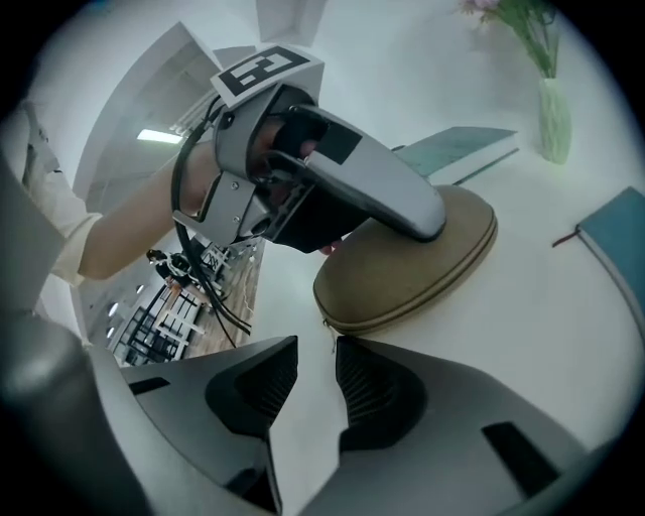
| nearer item, the spot at pixel column 318, row 161 vs the spot at pixel column 407, row 160 | The spot at pixel column 318, row 161. |
| the spot at pixel column 385, row 247 depth estimate | 101 mm. |
| farthest of the spot at pixel column 449, row 298 and the spot at pixel column 324, row 241 | The spot at pixel column 324, row 241. |
| the spot at pixel column 194, row 304 distance from lens | 2818 mm. |
| range to the spot at pixel column 428, row 223 | 78 mm. |
| point-to-point distance the spot at pixel column 324, row 241–the spot at pixel column 407, row 160 | 211 mm. |
